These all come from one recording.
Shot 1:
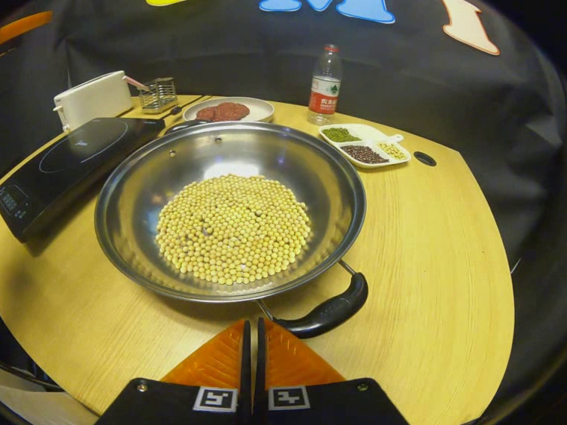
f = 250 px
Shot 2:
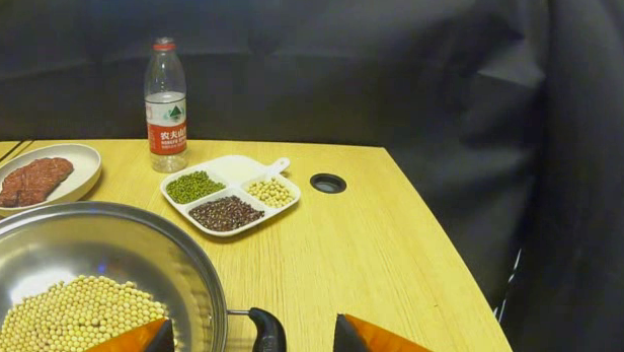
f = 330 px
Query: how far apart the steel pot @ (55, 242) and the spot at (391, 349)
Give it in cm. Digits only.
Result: 30.7
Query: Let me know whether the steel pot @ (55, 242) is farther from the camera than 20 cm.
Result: yes
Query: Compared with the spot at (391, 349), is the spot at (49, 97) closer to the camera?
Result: no
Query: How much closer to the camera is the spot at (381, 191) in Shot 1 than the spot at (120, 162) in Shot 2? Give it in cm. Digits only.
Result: 13.0
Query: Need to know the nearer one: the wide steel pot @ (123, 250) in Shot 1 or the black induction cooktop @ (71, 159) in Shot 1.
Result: wide steel pot
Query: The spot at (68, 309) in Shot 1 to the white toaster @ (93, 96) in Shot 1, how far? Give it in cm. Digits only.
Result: 60.8
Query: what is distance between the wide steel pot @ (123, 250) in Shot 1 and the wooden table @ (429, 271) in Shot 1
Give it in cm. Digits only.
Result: 33.2
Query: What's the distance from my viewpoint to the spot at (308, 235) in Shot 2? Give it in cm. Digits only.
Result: 37.5
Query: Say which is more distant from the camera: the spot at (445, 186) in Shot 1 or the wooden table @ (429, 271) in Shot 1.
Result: spot at (445, 186) in Shot 1
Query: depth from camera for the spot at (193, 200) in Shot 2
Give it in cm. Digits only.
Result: 39.3
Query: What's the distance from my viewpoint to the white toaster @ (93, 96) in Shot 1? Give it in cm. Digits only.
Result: 41.5
